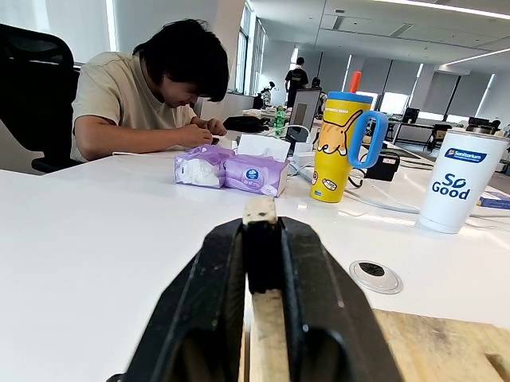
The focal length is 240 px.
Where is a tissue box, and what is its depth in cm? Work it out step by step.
Location: (260, 175)
Opposite edges: (253, 192), (258, 157)
Apparent size = √((258 − 253)² + (192 − 157)²) = 35 px
True size ≈ 6.6 cm
Distance from the camera = focal length × true size ÷ apparent size = 240 × 6.6 ÷ 35 = 45.3 cm
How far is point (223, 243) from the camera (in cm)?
7.3
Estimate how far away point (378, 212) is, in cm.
43.3
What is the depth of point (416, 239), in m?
0.355
